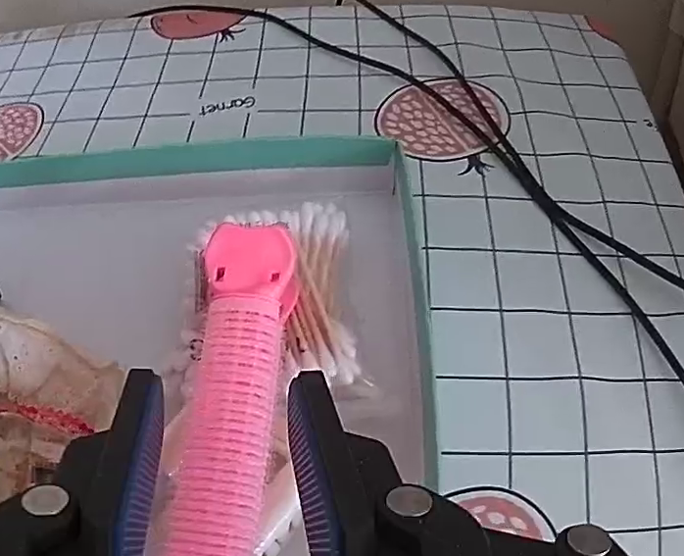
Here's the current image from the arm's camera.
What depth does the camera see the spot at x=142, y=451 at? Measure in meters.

0.092

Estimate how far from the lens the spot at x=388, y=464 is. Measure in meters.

0.098

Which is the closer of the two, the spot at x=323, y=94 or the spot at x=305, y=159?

spot at x=305, y=159

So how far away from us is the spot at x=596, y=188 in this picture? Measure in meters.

0.263

